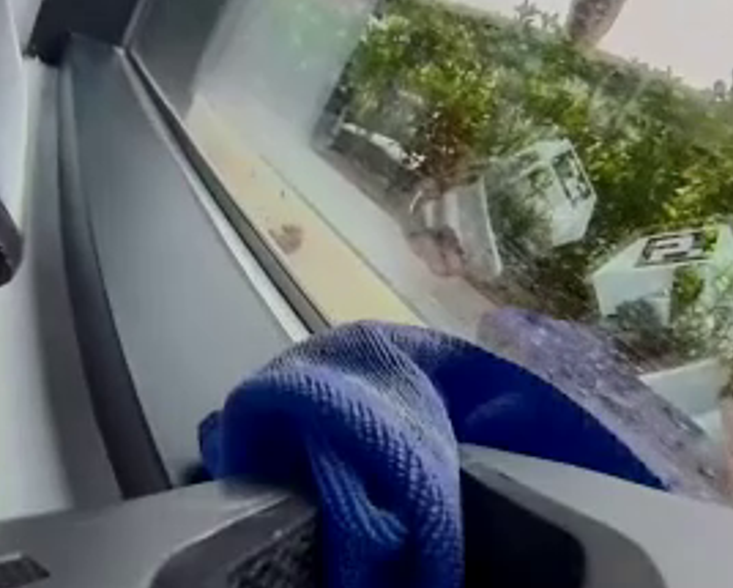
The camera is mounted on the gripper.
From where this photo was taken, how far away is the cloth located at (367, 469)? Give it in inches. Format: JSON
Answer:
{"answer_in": 3.2}
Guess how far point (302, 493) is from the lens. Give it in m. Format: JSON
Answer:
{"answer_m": 0.087}
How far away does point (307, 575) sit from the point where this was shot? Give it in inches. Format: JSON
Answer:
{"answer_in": 3.2}
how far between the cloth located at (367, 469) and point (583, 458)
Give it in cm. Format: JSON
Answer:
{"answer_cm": 6.3}
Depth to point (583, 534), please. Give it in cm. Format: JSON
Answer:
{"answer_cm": 6.4}
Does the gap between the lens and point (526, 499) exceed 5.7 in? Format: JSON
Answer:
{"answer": false}
